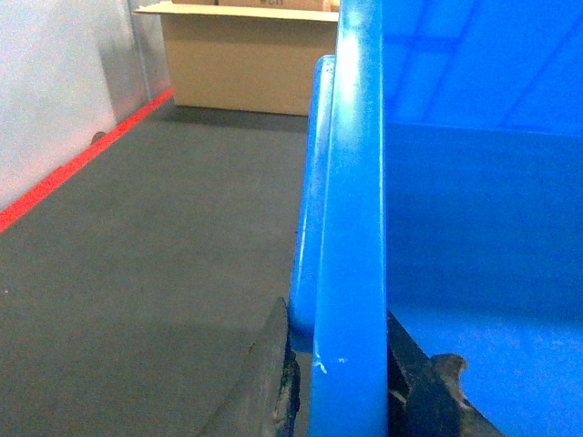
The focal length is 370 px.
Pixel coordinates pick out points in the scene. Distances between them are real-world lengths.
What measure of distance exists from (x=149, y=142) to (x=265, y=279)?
534mm

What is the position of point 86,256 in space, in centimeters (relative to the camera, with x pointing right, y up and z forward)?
(-29.7, -4.1, 51.1)

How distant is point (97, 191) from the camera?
0.656 meters

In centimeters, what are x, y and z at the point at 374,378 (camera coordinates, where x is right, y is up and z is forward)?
(1.5, -3.0, 7.4)

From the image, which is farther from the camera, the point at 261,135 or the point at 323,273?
the point at 261,135

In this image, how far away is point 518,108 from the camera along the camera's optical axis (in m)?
0.273

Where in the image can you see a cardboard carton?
[247,64]

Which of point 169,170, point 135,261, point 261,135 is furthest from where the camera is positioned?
point 261,135

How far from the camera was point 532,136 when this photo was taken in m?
0.294

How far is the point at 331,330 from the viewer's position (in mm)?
71

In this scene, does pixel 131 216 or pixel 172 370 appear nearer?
pixel 172 370

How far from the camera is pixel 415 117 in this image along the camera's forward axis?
0.285 metres

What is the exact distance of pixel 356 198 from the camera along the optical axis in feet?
0.278

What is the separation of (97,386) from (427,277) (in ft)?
1.059

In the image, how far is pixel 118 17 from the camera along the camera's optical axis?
91.7 centimetres

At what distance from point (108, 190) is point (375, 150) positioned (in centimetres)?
67.5

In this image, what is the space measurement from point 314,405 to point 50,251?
22.56 inches

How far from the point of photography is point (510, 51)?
0.750ft
